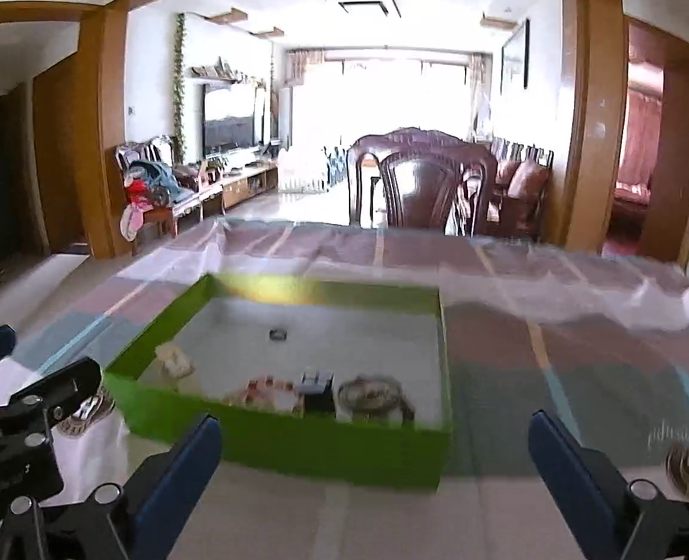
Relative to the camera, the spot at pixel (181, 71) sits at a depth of 3345 millimeters.
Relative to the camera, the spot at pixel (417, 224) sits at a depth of 1089 millimeters.
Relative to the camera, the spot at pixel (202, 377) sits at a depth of 361 millimeters.
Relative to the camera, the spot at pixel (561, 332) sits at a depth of 423 millimeters.
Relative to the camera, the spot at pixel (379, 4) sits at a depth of 3415 millimeters.
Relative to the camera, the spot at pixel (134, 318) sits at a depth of 474 millimeters.
